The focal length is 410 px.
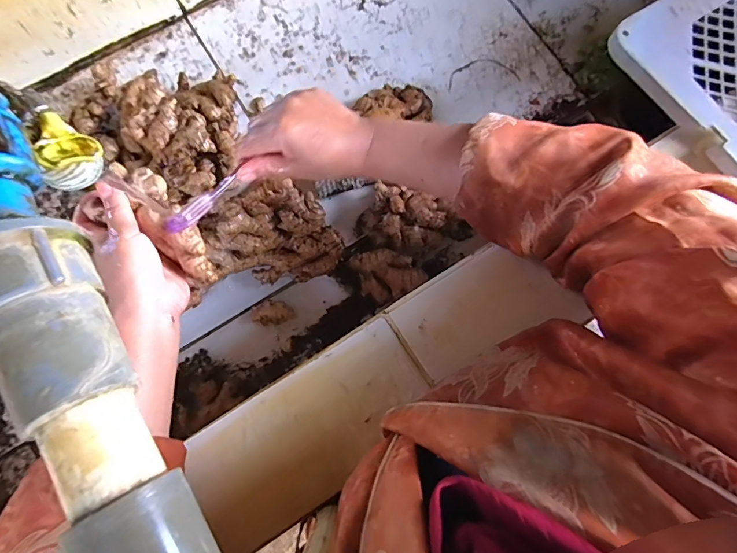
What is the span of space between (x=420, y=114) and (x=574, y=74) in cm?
22.8

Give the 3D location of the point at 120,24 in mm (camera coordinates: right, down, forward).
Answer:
(-318, -323, 531)

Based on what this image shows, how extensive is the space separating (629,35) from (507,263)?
0.251 m

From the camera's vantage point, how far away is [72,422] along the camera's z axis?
0.115m

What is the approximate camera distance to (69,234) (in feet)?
0.455

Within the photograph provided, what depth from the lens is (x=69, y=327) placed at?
12.2 cm

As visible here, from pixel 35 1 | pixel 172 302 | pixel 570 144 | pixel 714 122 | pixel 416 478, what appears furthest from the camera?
pixel 35 1

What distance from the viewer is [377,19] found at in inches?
22.54

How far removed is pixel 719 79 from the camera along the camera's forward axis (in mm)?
388

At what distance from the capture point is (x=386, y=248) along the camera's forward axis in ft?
1.665

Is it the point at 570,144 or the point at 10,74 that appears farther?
the point at 10,74

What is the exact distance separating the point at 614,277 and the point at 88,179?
30.9 centimetres

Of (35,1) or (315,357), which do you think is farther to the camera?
(35,1)

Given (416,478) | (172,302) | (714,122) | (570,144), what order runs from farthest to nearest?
(714,122), (172,302), (570,144), (416,478)

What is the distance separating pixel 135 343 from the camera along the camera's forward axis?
0.981 feet

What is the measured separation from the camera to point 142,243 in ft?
1.082

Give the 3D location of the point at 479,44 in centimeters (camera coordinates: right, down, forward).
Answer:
(15.2, -31.9, 56.9)

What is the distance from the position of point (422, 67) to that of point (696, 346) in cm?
48.5

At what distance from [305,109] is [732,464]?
33.9 cm

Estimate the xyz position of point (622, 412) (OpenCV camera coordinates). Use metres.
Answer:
(0.122, 0.065, 0.199)

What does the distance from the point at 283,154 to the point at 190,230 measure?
100 millimetres

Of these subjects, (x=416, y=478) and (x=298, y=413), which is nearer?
(x=416, y=478)

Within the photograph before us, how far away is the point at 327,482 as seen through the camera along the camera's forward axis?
12.41 inches
